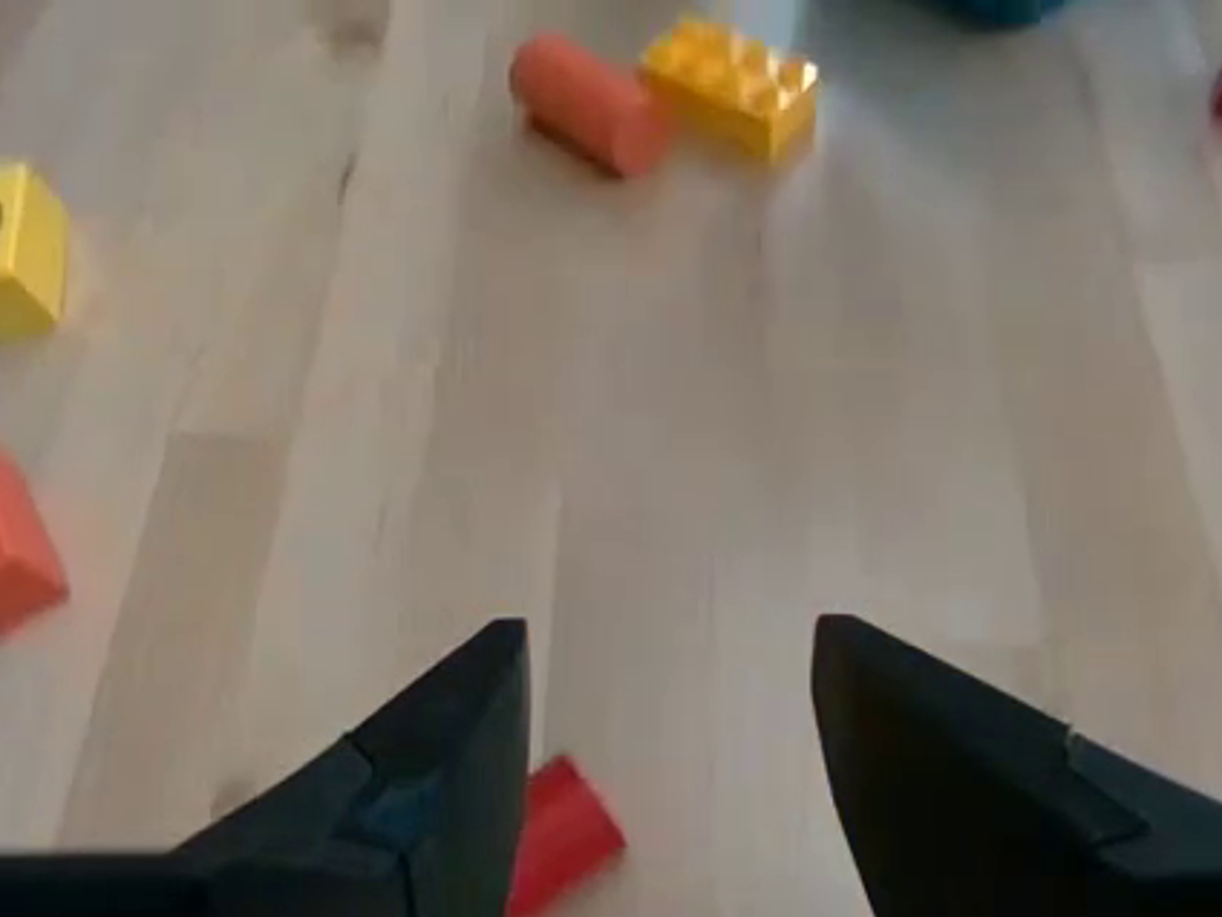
Check the length of the orange cylinder block at (589, 102).
6.8 cm

Tell me how wide the orange cylinder block at (589, 102) is.
3.1 cm

What's the 3D distance the yellow brick at (736, 87) to the orange cylinder block at (589, 102)?
5.5 cm

